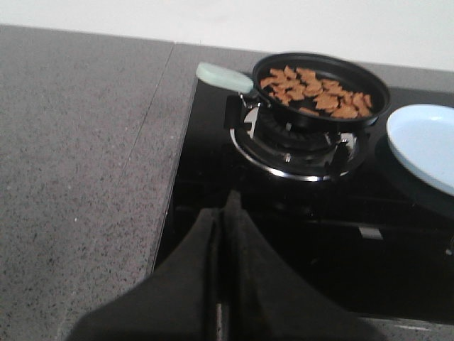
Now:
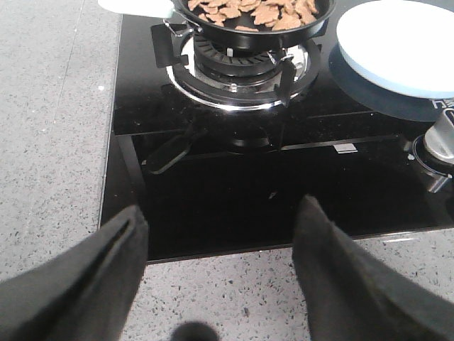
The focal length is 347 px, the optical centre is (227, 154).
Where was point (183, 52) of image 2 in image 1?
[246, 119]
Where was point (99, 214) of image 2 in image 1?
[157, 246]
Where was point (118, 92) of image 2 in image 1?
[186, 143]
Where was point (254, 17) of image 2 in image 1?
[316, 102]
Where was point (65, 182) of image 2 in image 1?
[131, 212]
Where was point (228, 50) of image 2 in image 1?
[287, 124]
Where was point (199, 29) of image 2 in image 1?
[269, 105]
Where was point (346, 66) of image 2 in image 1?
[391, 156]
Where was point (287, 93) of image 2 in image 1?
[338, 172]
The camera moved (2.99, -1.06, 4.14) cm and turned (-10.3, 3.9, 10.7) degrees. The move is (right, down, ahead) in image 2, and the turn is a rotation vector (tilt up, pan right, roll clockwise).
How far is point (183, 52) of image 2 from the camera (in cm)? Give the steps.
Match in image 1: (246, 119)
Lens distortion: small
Without the rotation = (246, 119) rotated by (10.3, -3.9, -10.7) degrees = (210, 54)
Shift in x = 210 − 183 = 27 px
Pixels from centre = 210 − 227 = -17 px
Depth = (focal length × move right − pixels from centre × move ahead) ÷ shift = (347 × 2.99 − (-17) × 4.14) ÷ 27 = (1037.53 − (-70.38)) ÷ 27 = 1107.91 ÷ 27 = 41.0 cm
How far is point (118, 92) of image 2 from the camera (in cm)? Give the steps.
Match in image 1: (186, 143)
Lens distortion: small
Without the rotation = (186, 143) rotated by (10.3, -3.9, -10.7) degrees = (153, 90)
Shift in x = 153 − 118 = 35 px
Pixels from centre = 153 − 227 = -74 px
Depth = (focal length × move right − pixels from centre × move ahead) ÷ shift = (347 × 2.99 − (-74) × 4.14) ÷ 35 = (1037.53 − (-306.36)) ÷ 35 = 1343.89 ÷ 35 = 38.4 cm
